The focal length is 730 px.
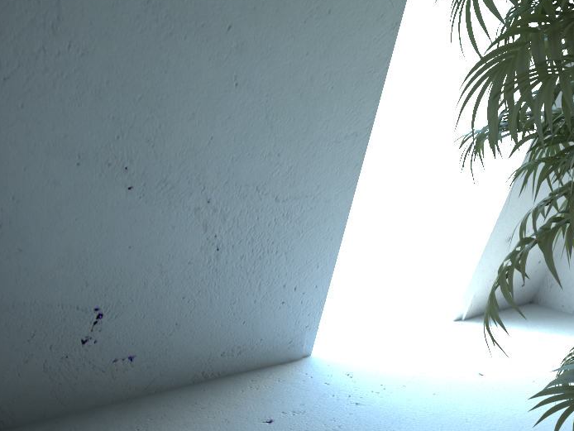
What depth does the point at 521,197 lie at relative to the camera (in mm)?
2699

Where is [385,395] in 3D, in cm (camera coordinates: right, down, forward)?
(33, 59, 242)

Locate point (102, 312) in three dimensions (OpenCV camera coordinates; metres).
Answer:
(-0.56, 0.29, 2.29)

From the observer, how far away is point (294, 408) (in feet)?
7.87

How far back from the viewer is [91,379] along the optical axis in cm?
249

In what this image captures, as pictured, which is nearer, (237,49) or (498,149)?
(498,149)

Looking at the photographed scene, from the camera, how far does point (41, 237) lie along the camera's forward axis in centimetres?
201

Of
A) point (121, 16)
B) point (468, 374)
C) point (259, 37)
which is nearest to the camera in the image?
point (121, 16)

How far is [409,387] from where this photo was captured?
8.07ft

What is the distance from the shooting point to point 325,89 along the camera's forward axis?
2007 millimetres

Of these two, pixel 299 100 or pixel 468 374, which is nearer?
pixel 299 100

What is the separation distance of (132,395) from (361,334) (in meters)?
0.95

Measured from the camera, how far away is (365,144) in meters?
2.21

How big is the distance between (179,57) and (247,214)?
0.61m

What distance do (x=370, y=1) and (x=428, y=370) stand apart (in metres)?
1.36

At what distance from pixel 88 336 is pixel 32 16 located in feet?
3.62

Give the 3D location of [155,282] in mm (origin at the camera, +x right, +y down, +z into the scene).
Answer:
(-399, 204, 2289)

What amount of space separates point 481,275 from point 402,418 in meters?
0.94

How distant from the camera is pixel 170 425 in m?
2.38

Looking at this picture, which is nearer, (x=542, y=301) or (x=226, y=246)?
(x=226, y=246)

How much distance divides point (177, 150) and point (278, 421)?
0.92m

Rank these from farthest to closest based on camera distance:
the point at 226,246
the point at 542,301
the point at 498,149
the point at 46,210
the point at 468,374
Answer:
the point at 542,301 > the point at 468,374 > the point at 226,246 > the point at 46,210 > the point at 498,149

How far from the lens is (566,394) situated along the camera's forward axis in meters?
1.04
